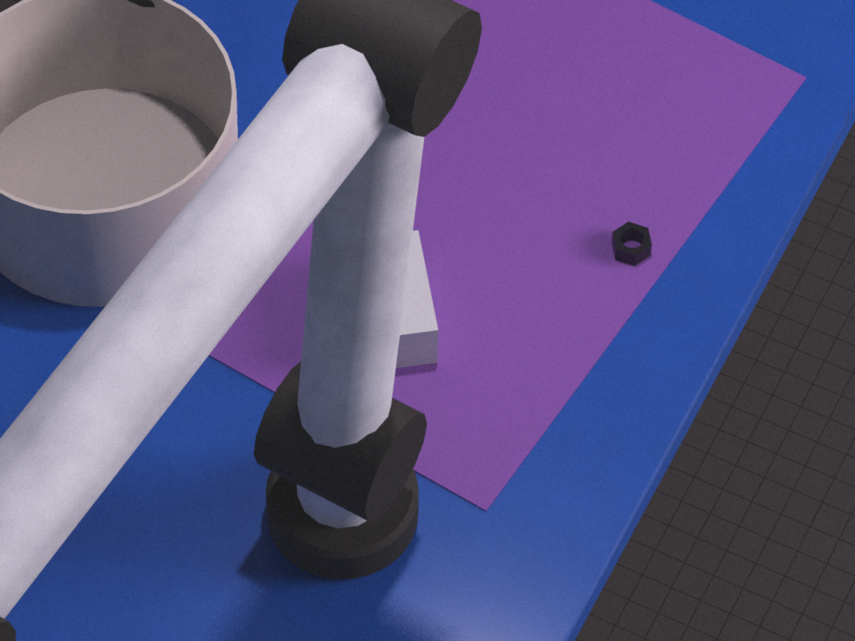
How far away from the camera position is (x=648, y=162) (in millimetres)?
2193

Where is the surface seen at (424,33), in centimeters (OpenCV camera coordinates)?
(-0.2, -15.6, 164.2)

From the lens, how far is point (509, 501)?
6.676ft

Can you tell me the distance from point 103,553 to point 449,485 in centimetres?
23.6

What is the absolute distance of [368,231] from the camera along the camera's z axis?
175.8 centimetres

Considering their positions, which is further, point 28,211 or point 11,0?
point 11,0

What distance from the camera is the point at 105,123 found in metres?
2.203

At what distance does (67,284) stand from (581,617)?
1.402 feet

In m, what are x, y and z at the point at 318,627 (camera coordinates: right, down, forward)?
(-0.071, 0.201, 1.981)

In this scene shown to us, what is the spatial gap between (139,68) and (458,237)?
0.874ft

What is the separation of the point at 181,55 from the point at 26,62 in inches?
4.39

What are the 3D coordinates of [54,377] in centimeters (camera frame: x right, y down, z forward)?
(-19.6, 3.0, 159.0)

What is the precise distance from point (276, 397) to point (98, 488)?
1.149 feet

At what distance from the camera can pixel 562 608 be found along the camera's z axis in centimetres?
199.0

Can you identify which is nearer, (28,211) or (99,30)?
(28,211)

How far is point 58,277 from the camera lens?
2.092 m

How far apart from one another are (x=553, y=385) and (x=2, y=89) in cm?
45.2

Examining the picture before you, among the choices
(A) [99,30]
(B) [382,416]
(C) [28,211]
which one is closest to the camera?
(B) [382,416]

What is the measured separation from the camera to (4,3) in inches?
137.45

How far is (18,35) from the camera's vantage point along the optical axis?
2.142 m

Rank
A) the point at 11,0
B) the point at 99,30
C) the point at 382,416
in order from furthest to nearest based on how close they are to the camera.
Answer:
the point at 11,0
the point at 99,30
the point at 382,416

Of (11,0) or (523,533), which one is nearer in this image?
(523,533)

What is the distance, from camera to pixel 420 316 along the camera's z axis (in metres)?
2.067
